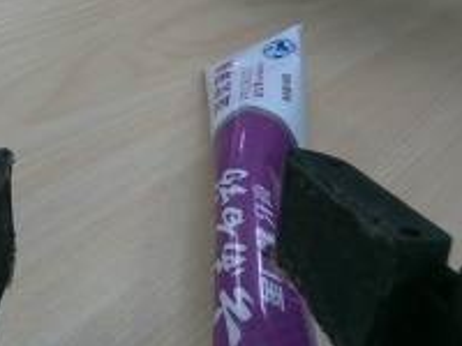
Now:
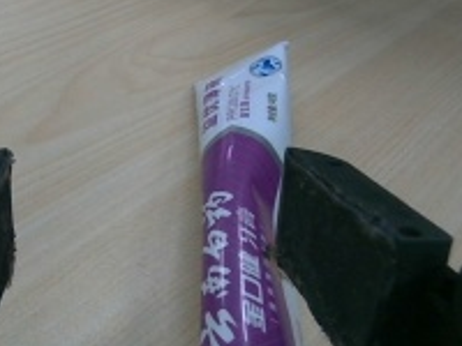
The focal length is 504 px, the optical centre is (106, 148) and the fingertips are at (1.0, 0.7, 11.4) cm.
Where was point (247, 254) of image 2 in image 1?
[264, 231]
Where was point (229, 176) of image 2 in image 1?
[243, 154]
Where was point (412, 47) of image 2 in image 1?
[424, 39]
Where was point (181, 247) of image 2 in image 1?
[191, 229]
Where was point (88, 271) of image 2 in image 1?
[94, 251]
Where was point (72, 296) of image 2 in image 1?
[77, 276]
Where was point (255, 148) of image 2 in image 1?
[270, 127]
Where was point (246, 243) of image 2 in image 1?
[262, 220]
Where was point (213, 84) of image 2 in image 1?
[225, 66]
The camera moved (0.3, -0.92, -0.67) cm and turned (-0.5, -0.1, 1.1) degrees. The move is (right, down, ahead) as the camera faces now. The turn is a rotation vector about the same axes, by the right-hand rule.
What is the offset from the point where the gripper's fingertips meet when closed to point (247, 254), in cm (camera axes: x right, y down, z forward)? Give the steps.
Same point in image 1: (264, 231)
Lens distortion: small
Without the rotation = (264, 231) rotated by (0.5, 0.1, -1.1) degrees = (266, 223)
Parallax in y = 223 - 254 = -31 px
Pixels from centre = 223 - 148 = 75 px
Depth = (focal length · move down - pixels from centre · move ahead) / parallax = (504 · (-0.92) - 75 · (-0.67)) / (-31) = (-463.68 - (-50.25)) / (-31) = -413.43 / (-31) = 13.3 cm
Right of the camera = (x - centre x) · depth / focal length = (247 - 106) · 13.3 / 504 = 3.7 cm
Down from the camera = (y - centre y) · depth / focal length = (254 - 148) · 13.3 / 504 = 2.8 cm
Offset = (right, down, depth) - fingertips = (3.7, 2.8, 13.3) - (1.0, 0.7, 11.4) = (2.7, 2.1, 1.9) cm
Would closing now pinch that exact spot? no
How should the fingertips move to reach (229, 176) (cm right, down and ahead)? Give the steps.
Same point in image 1: (243, 154)
Lens distortion: small
Without the rotation = (243, 154) rotated by (0.5, 0.1, -1.1) degrees = (244, 147)
Parallax in y = 147 - 176 = -29 px
Pixels from centre = 147 - 148 = -1 px
Depth = (focal length · move down - pixels from centre · move ahead) / parallax = (504 · (-0.92) - (-1) · (-0.67)) / (-29) = (-463.68 - 0.67) / (-29) = -464.35 / (-29) = 16.0 cm
Right of the camera = (x - centre x) · depth / focal length = (229 - 106) · 16.0 / 504 = 3.9 cm
Down from the camera = (y - centre y) · depth / focal length = (176 - 148) · 16.0 / 504 = 0.9 cm
Offset = (right, down, depth) - fingertips = (3.9, 0.9, 16.0) - (1.0, 0.7, 11.4) = (2.9, 0.2, 4.6) cm
Would closing now pinch that exact spot? no
